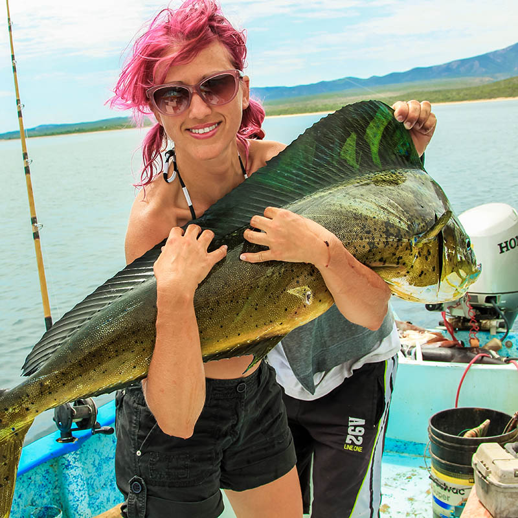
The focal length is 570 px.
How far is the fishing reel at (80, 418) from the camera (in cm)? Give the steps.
Endpoints: (56, 439), (113, 428)
True span: about 31.3 cm
Apparent span = sqrt((113 - 56)^2 + (439 - 428)^2) = 58 px
Distance from the camera = focal length * true span / apparent span = 570 * 31.3 / 58 = 307.6 cm
